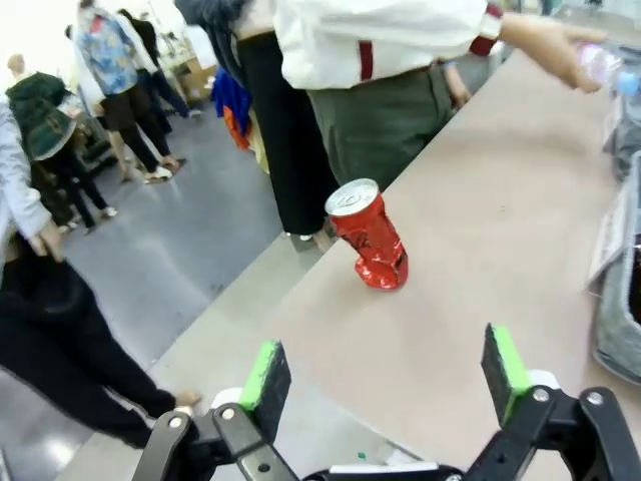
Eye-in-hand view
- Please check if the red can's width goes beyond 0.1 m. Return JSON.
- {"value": false}
